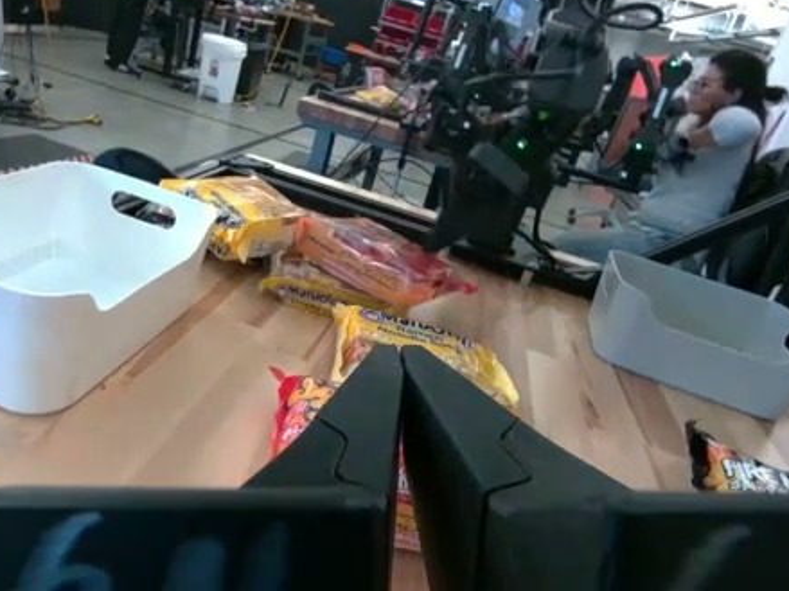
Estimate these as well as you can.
Distance the end effector must still advance to draw even with the yellow packet @ (259, 216)?
41.4cm
left/right distance from the fingertips to the yellow packet @ (259, 216)
Left: 9.5cm
